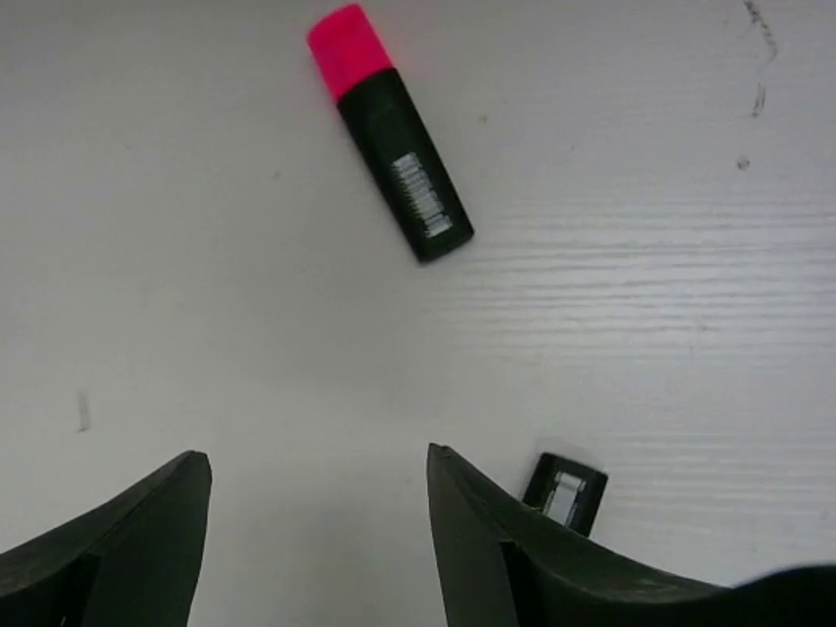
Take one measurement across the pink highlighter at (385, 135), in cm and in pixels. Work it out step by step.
Actual size ≈ 2.6 cm
Edge pixels: (358, 149), (420, 118)
Size in pixels = √((420 - 358)² + (149 - 118)²) = 69 px
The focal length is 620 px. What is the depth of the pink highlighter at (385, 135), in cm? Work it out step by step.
Depth = focal length · actual size / size in pixels = 620 · 2.6 / 69 = 23.4 cm
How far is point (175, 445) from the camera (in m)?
0.274
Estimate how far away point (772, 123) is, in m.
0.213
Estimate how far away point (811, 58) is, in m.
0.211
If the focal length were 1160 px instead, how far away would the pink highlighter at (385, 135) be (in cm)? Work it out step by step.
Depth = focal length · actual size / size in pixels = 1160 · 2.6 / 69 = 43.7 cm
